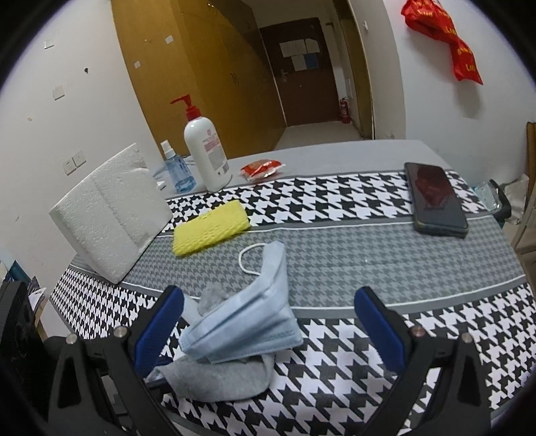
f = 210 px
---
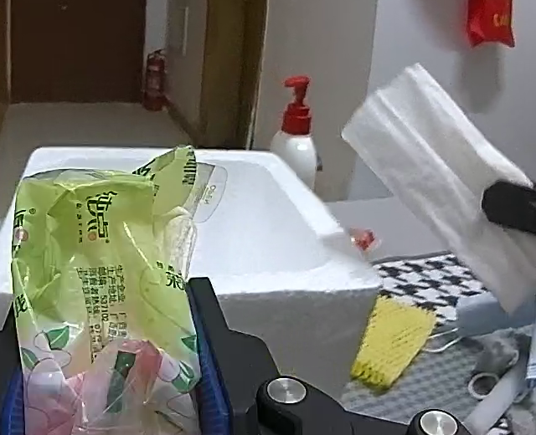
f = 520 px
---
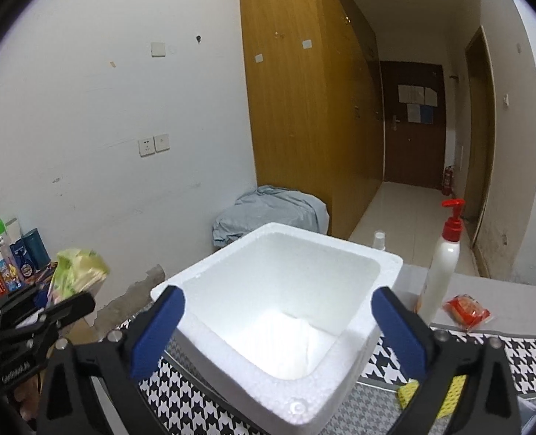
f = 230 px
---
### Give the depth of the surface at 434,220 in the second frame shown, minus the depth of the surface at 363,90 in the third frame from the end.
-168.8 centimeters

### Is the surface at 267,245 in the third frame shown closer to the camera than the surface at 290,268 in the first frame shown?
no

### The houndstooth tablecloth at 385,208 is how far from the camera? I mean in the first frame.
about 23.2 centimeters

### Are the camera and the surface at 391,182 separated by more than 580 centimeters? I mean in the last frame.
no

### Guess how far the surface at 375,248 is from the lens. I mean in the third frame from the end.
about 19.2 centimeters

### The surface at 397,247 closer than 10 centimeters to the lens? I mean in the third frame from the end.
no

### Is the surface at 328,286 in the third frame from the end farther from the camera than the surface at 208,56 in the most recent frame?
no

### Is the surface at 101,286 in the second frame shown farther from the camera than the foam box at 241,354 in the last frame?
no

